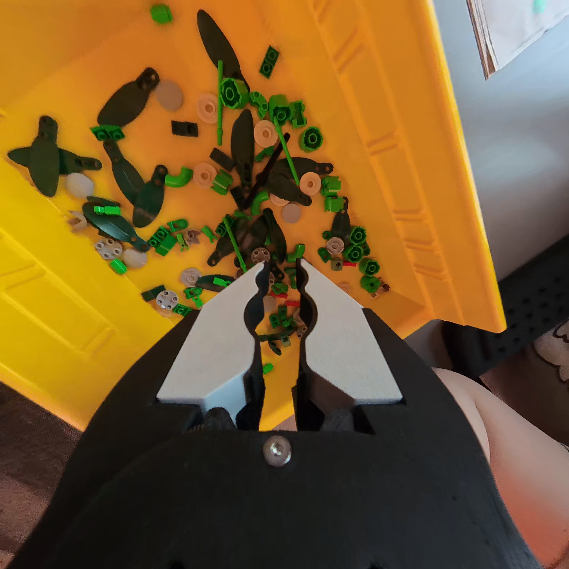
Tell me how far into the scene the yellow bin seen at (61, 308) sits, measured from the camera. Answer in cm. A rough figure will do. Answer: 13 cm from the camera.
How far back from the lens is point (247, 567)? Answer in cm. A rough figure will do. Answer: The depth is 4 cm.
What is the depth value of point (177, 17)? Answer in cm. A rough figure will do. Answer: Roughly 14 cm.
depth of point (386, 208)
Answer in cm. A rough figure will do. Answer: Around 17 cm.
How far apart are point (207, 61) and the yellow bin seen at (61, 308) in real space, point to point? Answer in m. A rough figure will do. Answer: Best guess: 0.17 m.
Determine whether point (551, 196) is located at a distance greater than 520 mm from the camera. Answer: Nope.
